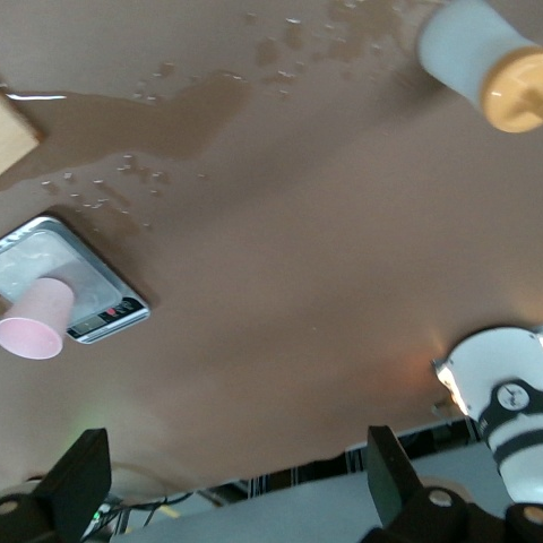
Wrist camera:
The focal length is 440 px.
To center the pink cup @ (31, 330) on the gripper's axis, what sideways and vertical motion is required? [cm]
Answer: Left 26.5 centimetres, down 4.8 centimetres.
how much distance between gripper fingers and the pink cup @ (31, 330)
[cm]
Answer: 43.9 centimetres.
